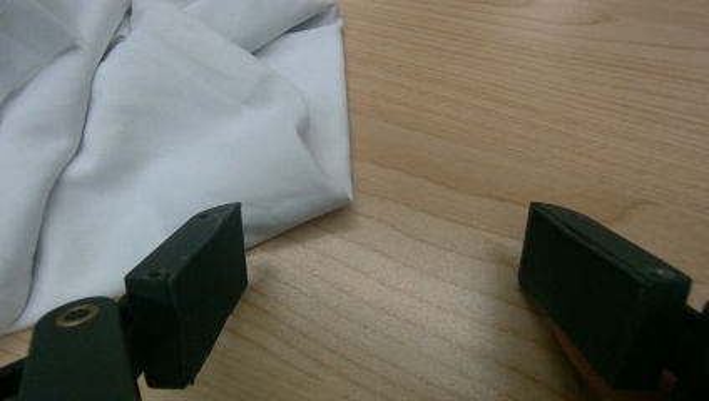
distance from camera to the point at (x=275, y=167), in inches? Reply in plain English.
The distance from the camera to the point at (x=275, y=167) is 4.2 in.
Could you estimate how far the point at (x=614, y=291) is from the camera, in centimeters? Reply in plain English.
The point at (x=614, y=291) sits 6.2 cm from the camera.
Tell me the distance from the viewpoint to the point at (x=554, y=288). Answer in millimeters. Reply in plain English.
The range from the camera to the point at (x=554, y=288) is 77 mm.
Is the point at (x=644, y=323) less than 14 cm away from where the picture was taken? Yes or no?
yes
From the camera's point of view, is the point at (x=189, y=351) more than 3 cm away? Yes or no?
yes
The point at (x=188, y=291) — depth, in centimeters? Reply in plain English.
The range from the camera to the point at (x=188, y=291) is 6.4 cm.
